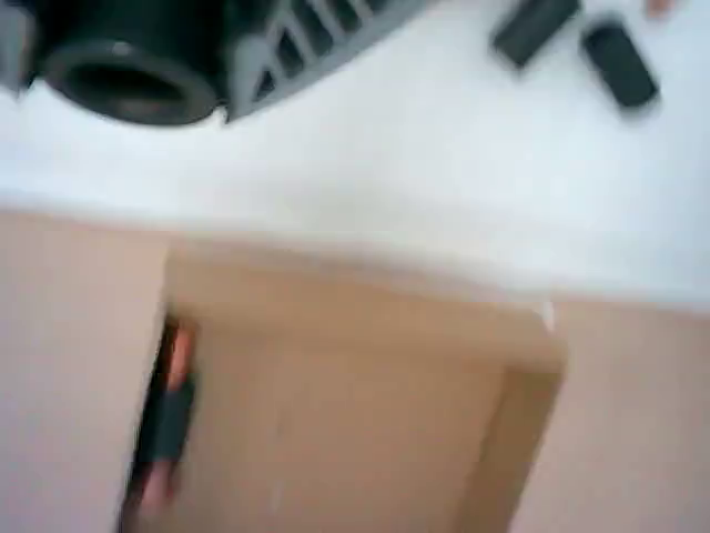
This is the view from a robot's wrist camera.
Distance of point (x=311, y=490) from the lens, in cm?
Point (x=311, y=490) has a depth from the camera of 32.0 centimeters.

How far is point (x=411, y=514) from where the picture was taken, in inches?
Relative to the camera, point (x=411, y=514) sits at a depth of 12.5 inches.

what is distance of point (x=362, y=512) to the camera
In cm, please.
The camera sees point (x=362, y=512) at a depth of 31.8 centimeters.

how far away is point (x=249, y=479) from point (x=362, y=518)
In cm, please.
Between point (x=362, y=518) and point (x=249, y=479), the distance is 7.5 centimeters.

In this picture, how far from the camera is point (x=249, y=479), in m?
Point (x=249, y=479) lies at roughly 0.321 meters from the camera.

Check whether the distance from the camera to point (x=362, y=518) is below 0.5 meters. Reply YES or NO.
YES

